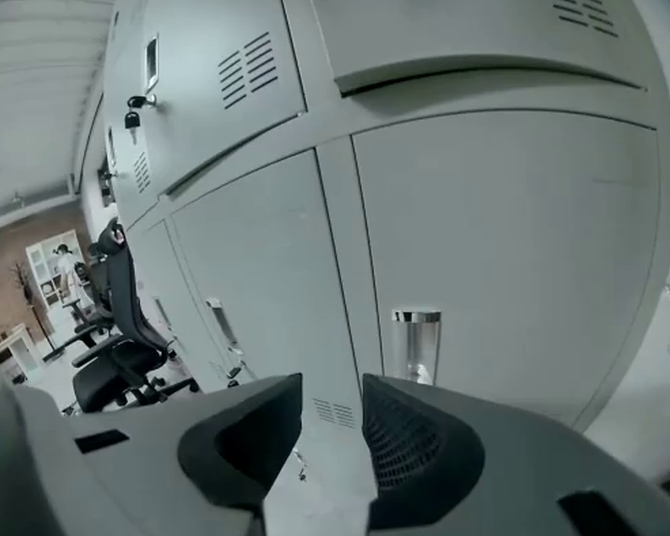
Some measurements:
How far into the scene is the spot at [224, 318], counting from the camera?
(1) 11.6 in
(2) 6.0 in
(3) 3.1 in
1
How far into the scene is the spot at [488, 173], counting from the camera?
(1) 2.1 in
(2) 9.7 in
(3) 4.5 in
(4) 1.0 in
3
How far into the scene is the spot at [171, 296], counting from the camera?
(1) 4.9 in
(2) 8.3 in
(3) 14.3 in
3
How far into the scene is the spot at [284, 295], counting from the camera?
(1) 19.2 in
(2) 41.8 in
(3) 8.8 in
3
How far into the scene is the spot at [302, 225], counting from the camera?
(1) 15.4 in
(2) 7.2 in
2
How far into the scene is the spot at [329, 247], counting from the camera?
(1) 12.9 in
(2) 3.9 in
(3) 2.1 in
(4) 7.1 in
4
